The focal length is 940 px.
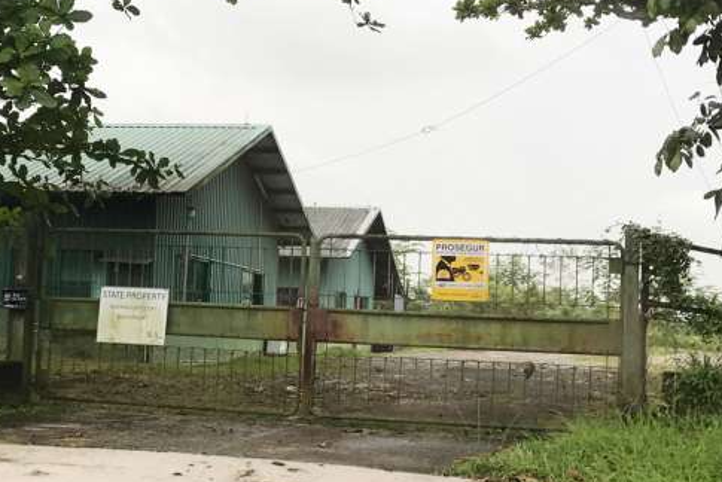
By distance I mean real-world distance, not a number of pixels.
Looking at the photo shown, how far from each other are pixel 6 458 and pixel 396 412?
3871 millimetres

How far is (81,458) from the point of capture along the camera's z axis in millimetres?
6865

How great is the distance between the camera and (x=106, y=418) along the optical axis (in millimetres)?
9148

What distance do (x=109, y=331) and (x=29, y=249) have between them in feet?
4.31

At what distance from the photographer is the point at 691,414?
25.3 feet

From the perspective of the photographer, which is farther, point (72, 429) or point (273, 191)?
point (273, 191)

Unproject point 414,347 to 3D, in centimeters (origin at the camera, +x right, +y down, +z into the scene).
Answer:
(51, 103, 908)

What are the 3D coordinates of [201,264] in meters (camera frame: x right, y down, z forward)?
(-2.21, 0.32, 12.90)

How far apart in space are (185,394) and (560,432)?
160 inches

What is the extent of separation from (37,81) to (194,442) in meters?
3.27

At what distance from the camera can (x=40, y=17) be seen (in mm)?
7407

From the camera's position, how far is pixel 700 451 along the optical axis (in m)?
6.01

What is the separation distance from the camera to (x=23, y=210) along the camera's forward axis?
10250mm

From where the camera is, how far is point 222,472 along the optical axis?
21.5 feet

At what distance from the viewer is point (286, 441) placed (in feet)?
26.8

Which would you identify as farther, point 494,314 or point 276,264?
point 276,264

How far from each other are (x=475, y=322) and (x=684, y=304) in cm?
181

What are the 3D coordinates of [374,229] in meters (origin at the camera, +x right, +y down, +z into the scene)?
(0.50, -0.43, 36.09)

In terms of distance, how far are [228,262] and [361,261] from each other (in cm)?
198

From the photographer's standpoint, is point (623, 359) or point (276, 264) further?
point (276, 264)

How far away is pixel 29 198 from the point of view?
10.1m

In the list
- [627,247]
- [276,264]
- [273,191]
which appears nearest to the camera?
[627,247]

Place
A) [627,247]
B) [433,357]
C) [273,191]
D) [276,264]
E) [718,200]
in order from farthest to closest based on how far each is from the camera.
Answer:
[273,191] > [276,264] > [433,357] > [627,247] > [718,200]
